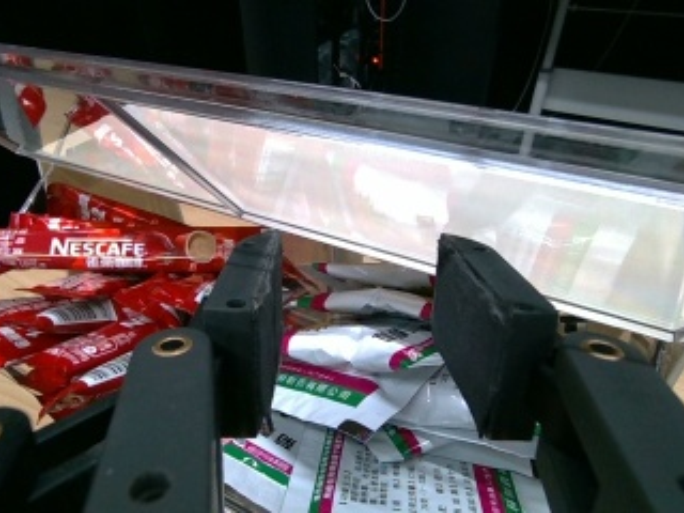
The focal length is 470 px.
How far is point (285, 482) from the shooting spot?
0.146 meters

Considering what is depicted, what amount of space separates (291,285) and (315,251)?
20 millimetres

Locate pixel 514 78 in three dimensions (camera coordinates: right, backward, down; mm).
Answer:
(640, -1757, -667)

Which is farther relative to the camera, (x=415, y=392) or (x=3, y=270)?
(x=3, y=270)

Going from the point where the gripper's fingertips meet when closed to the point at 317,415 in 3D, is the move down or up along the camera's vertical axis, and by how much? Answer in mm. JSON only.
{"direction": "down", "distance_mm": 44}

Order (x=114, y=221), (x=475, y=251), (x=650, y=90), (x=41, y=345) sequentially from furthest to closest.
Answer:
(x=650, y=90), (x=114, y=221), (x=41, y=345), (x=475, y=251)

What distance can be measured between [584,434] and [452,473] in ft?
0.339

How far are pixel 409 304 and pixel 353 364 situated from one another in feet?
0.098

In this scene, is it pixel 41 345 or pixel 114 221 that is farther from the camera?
pixel 114 221

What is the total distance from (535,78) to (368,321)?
74.13 inches

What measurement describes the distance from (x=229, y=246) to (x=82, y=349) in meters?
0.074

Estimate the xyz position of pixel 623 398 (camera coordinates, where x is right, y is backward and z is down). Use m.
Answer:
(0.035, -0.060, 0.018)

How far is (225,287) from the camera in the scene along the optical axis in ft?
0.266

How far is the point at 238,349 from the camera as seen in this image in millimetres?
74

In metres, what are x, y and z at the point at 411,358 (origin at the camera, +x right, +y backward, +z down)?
(0.021, -0.146, 0.032)

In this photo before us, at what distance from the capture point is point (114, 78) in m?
0.109

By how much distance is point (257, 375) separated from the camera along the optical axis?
76mm

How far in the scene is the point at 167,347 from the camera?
0.232ft

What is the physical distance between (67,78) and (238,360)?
9.6 cm

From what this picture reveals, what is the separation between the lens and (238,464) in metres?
0.150

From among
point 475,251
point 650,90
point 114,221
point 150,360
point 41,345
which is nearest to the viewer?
point 150,360

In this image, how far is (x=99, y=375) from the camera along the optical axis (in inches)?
5.95

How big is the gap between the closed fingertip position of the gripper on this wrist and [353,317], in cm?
8.1

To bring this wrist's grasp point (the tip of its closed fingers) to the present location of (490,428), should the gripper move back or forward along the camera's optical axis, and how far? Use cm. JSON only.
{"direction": "back", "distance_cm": 3.3}

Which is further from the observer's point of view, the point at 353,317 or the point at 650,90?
the point at 650,90

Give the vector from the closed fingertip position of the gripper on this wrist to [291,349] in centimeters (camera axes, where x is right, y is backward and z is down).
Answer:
(-2.2, -5.5, 2.7)

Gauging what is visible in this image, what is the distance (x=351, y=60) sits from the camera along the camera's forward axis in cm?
174.7
